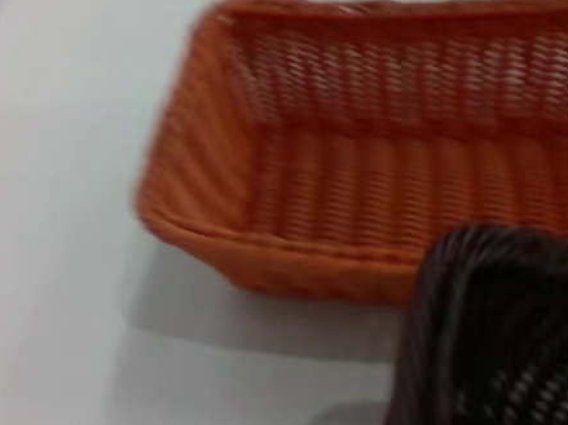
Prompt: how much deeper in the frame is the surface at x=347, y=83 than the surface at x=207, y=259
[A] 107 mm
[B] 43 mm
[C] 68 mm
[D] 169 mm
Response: A

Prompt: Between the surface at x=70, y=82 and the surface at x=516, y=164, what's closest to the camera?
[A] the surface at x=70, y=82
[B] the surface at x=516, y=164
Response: B

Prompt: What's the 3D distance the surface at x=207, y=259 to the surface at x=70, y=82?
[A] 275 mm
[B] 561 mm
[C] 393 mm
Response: A

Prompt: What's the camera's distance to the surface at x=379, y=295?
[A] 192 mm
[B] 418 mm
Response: B

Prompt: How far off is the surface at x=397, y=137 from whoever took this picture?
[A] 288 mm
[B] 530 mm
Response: B

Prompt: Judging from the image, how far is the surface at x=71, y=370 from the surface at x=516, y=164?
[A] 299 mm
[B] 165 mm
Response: A

